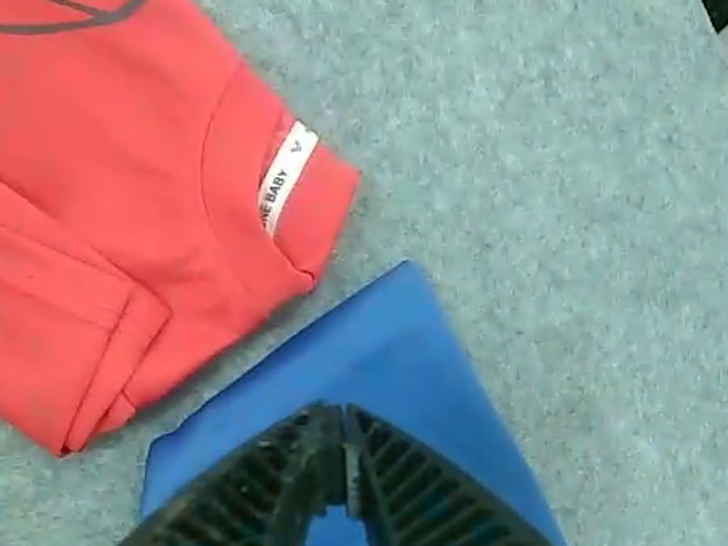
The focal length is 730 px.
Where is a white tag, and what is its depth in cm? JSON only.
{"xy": [300, 144], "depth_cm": 25.9}
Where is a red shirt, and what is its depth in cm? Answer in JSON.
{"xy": [107, 200], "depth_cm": 25.7}
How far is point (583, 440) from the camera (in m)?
0.364
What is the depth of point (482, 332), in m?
0.331
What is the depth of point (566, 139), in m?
0.335
